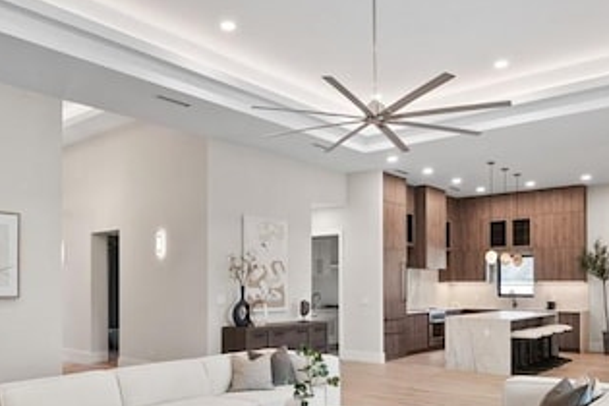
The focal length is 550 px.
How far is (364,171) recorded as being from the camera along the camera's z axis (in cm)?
969

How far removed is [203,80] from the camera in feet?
18.5

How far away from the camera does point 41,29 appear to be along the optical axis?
4.53 m

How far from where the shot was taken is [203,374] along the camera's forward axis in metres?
4.51

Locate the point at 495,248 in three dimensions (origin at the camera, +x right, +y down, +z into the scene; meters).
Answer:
(4.10, 1.03, 11.99)

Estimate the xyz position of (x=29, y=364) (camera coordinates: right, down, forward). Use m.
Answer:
(-2.77, 1.63, 5.33)

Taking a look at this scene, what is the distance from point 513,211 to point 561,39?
7.09 meters

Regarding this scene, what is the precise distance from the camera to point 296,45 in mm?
5444

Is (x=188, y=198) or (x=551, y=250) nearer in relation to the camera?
(x=188, y=198)

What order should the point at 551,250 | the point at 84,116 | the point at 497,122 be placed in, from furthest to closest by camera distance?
the point at 551,250 → the point at 84,116 → the point at 497,122

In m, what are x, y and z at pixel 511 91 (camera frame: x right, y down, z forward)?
(2.30, -1.20, 6.49)

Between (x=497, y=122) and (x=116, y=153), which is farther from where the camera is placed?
(x=116, y=153)

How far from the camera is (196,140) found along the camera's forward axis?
7.49 metres

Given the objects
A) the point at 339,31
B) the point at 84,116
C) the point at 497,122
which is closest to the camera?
the point at 339,31

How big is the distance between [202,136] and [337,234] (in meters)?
3.92

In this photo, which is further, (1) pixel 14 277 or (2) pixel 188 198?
(2) pixel 188 198

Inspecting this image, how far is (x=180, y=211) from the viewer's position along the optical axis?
24.8 feet

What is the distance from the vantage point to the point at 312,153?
8.36 meters

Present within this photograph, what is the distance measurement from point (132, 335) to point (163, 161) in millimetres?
2575

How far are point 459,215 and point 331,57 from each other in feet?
25.7

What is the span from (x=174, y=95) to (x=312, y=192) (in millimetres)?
3748

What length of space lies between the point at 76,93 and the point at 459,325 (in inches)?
240

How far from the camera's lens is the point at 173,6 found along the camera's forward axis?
4.74 metres
